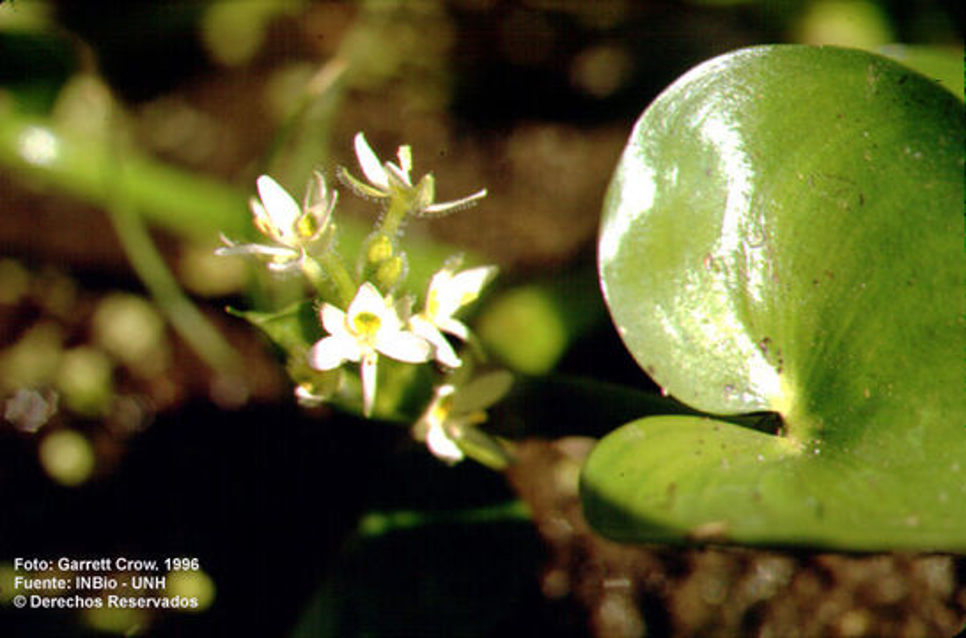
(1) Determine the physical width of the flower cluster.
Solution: approx. 0.8 inches
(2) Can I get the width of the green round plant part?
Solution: approx. 1.5 inches
